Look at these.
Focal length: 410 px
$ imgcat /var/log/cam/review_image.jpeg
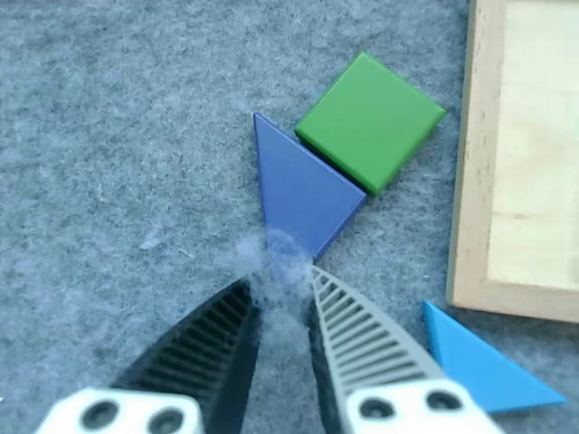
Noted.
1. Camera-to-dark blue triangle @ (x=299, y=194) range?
12.8 centimetres
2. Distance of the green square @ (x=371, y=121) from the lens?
12.9 centimetres
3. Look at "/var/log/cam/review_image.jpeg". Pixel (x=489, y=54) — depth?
13.2 centimetres
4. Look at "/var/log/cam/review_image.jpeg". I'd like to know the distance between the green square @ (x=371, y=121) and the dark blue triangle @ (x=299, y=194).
3.2 centimetres
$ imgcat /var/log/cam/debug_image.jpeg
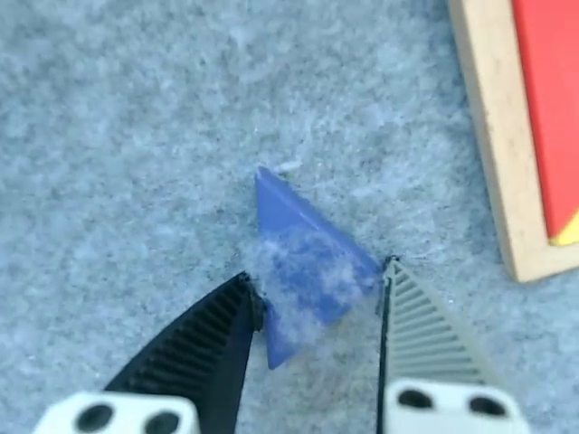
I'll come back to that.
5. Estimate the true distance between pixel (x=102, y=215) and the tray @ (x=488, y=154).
9.9 centimetres
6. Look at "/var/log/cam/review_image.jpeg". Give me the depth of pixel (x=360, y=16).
14.6 centimetres
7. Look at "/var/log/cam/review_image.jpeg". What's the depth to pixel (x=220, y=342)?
9.8 centimetres
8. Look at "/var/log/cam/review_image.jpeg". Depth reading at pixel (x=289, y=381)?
13.1 centimetres
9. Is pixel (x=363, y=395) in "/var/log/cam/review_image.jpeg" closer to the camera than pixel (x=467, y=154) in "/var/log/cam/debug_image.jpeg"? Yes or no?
yes
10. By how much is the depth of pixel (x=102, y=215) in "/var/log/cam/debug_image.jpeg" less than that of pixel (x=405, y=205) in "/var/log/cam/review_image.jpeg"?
2.5 centimetres
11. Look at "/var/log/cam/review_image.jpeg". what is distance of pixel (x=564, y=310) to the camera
12.0 centimetres
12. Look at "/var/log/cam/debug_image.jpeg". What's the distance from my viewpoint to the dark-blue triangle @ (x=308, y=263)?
10.7 centimetres
